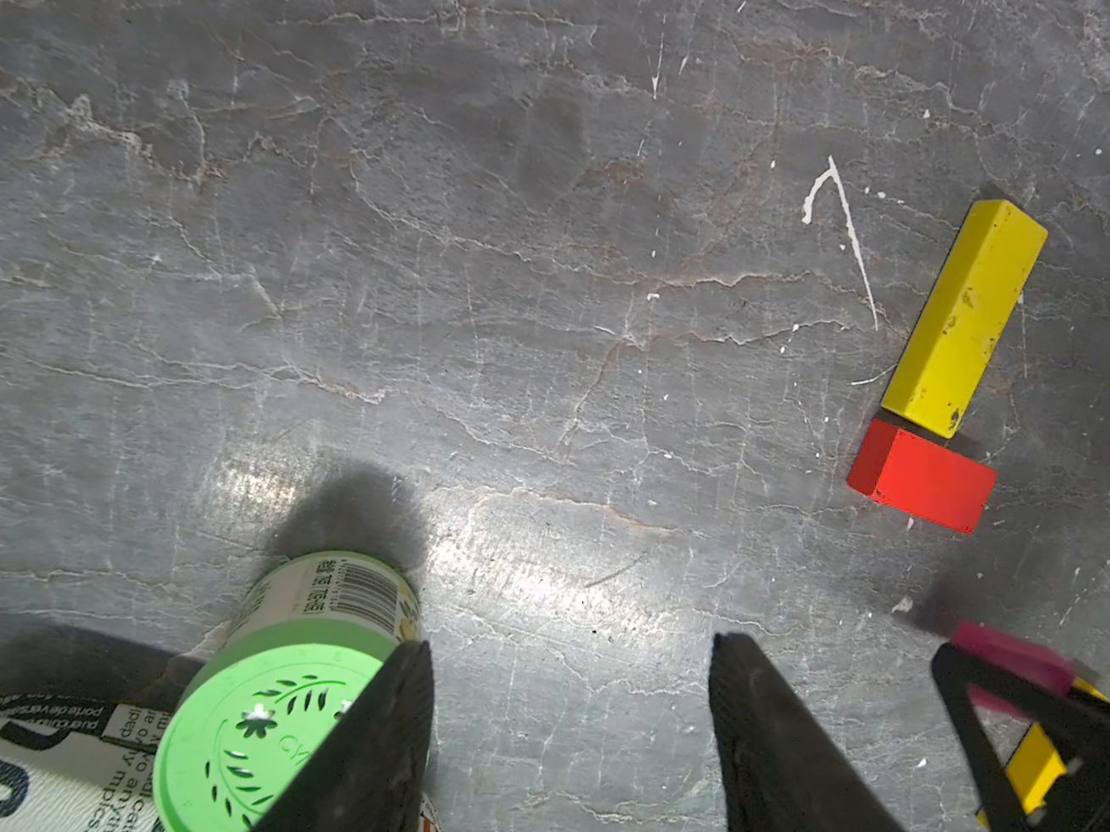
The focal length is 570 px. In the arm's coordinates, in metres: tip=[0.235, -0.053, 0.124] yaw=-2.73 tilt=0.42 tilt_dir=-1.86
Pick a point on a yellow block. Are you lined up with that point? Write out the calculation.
Yellow block: at (989, 260)
Where the gripper would land: (487, 462)
Offset right in the picture ≈ 0.199 m
Offset up in the picture ≈ 0.065 m
Picture right, in the arm's axes = (cos(yaw), sin(yaw)) = (cos(-2.73), sin(-2.73)) = (-0.916, -0.400)
Picture up, in the arm's axes = (-sin(yaw), cos(yaw)) = (0.400, -0.916)
Move = offset right × picture right + offset up × picture up = 0.199 × (-0.916, -0.400) + 0.065 × (0.400, -0.916) = (-0.156, -0.139) m
Target = tip + move = (0.235, -0.053) + (-0.156, -0.139) = (0.079, -0.192) m
Distance to move = √((-0.156)² + (-0.139)²) = 0.209 m
Lined up (within 0.02 m)? 0.209 ≥ 0.02, so no
